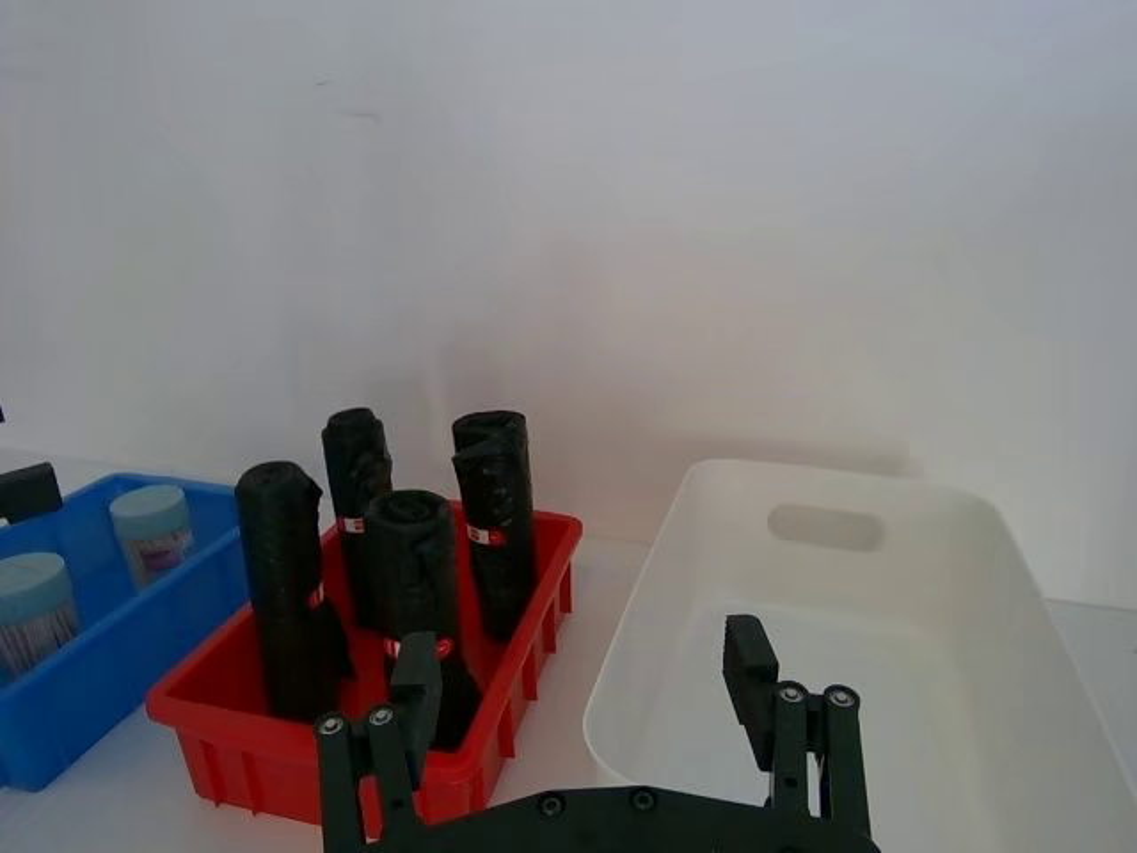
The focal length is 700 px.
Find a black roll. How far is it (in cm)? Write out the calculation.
Position in the image: (491, 439)
Edges: (468, 528), (531, 523)
Size in the image = sqrt((531 - 468)**2 + (528 - 523)**2) = 63 px
Physical size ~ 4.2 cm
Depth = focal length * physical size / size in the image = 700 * 4.2 / 63 = 46.7 cm
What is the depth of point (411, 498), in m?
0.355
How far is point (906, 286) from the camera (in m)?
0.487
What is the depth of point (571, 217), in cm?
53.7
